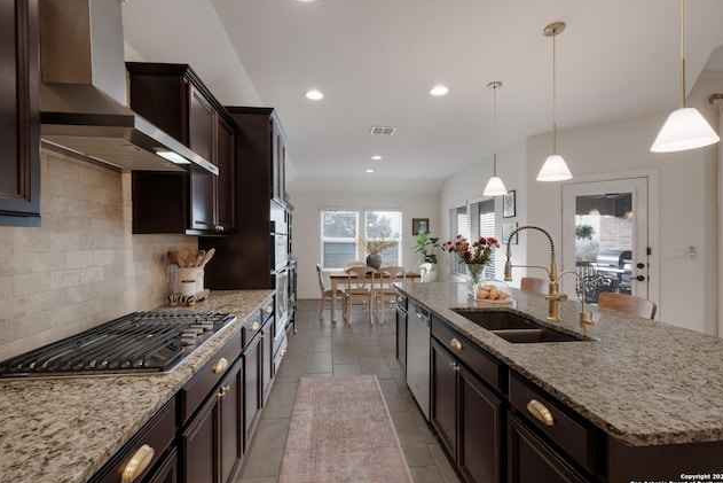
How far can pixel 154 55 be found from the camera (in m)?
2.03

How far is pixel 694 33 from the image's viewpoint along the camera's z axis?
214cm

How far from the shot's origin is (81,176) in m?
1.54

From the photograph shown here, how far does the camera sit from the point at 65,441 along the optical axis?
71cm

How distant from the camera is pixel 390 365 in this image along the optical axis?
3410 millimetres

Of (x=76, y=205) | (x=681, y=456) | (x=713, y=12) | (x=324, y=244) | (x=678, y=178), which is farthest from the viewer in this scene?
(x=324, y=244)

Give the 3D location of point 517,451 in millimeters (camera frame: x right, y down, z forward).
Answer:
(568, 764, 1151)

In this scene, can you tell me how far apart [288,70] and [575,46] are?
2.13 meters

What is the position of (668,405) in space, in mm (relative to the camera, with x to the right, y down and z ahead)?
(793, 424, 817)

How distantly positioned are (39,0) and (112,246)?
1.10 metres

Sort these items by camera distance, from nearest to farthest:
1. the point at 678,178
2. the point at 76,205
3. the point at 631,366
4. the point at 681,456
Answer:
the point at 681,456 < the point at 631,366 < the point at 76,205 < the point at 678,178

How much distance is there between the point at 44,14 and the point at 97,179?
763mm

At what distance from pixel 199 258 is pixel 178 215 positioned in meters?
0.52

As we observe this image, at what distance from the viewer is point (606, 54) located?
2363 millimetres

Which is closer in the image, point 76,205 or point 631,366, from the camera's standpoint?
point 631,366

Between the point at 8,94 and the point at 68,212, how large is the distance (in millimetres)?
867

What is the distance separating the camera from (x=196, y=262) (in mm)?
2310

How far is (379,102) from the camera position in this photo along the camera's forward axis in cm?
319

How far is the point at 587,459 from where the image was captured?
825 millimetres

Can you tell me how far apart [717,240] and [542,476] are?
153 inches

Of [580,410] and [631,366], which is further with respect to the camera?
[631,366]

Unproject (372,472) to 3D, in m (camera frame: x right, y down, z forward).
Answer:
(0.07, 1.33, 1.82)

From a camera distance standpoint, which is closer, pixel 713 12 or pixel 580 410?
pixel 580 410
